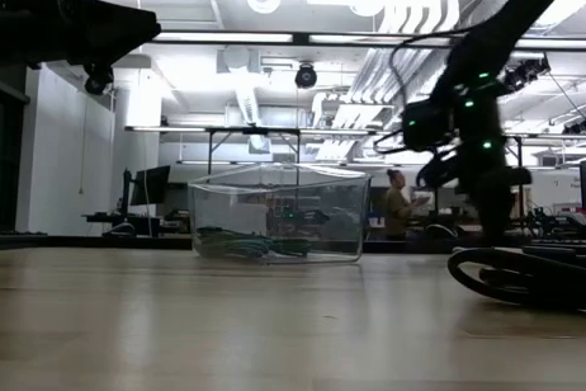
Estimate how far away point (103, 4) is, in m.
0.430
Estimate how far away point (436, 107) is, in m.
0.599
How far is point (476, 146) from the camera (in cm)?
55.7
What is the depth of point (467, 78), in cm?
56.0
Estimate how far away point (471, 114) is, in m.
0.560
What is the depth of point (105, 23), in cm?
43.5
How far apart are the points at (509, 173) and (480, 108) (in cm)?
11.4
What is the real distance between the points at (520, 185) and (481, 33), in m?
0.217
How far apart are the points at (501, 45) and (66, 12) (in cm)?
51.7
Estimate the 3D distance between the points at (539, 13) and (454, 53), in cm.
11.0
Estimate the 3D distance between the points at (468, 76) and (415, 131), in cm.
10.3
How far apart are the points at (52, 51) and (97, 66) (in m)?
0.102
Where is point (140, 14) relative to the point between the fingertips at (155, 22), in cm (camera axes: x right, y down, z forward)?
-1.1, 0.0, -1.9
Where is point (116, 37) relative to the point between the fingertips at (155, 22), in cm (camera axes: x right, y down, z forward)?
-3.4, 2.7, -2.6
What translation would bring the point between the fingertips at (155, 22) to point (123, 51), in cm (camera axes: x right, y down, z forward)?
-4.0, 2.9, 1.2
